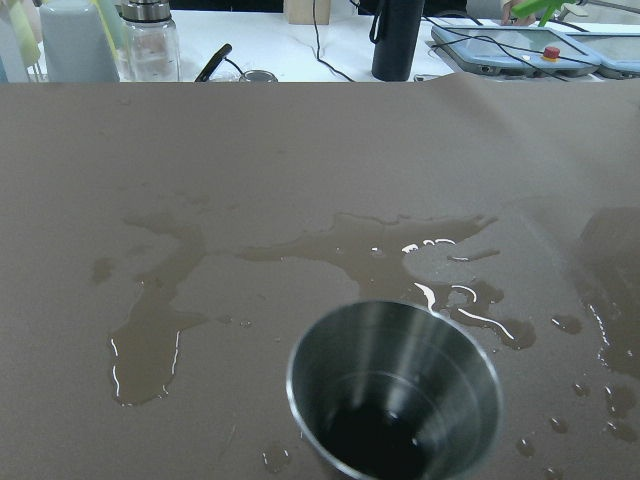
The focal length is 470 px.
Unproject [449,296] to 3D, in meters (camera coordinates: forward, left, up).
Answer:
(0.288, -0.080, -0.033)

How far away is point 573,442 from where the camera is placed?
0.220m

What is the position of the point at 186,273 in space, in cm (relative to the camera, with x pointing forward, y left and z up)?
(28.4, 8.2, -1.9)

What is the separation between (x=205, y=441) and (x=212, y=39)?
0.894 m

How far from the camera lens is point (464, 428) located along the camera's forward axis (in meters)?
0.113

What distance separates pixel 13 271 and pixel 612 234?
412mm

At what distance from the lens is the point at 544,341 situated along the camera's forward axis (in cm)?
26.6

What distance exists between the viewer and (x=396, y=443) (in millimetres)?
144

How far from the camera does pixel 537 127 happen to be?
48.9cm

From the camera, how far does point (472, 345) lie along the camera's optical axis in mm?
112

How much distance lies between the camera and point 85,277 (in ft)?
0.902

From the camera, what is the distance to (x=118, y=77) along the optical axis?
0.549 m

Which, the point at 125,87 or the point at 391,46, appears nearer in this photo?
the point at 125,87

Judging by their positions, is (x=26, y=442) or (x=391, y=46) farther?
(x=391, y=46)

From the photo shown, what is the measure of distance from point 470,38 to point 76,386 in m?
1.002

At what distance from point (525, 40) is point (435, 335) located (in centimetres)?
107.6

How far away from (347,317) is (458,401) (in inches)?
1.37

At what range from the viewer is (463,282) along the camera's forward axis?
0.980 ft

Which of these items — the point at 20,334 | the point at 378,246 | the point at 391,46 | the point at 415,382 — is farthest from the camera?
the point at 391,46

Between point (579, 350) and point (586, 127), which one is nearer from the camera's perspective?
point (579, 350)

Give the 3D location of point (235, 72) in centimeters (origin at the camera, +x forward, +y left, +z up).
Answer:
(77.7, 14.2, 28.4)

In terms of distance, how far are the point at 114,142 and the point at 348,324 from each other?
1.136 ft

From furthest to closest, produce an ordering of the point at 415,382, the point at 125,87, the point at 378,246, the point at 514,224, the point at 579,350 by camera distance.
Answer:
the point at 125,87 > the point at 514,224 > the point at 378,246 > the point at 579,350 > the point at 415,382
